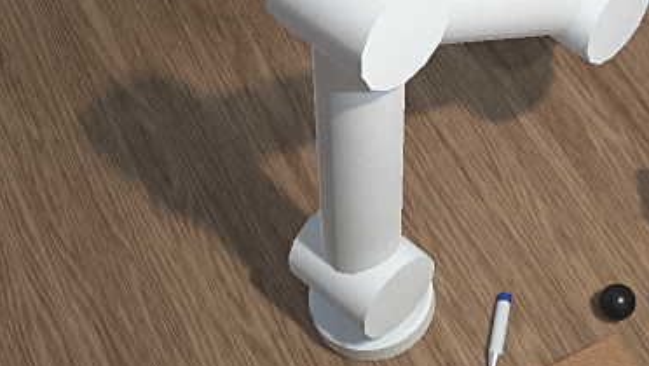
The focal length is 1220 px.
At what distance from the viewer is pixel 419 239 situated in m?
1.373

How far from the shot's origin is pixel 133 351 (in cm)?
136.5

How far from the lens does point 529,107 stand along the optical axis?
56.76 inches

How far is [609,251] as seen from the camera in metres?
1.320

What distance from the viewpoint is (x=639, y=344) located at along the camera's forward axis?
4.123 ft

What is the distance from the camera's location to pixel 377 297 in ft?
3.929
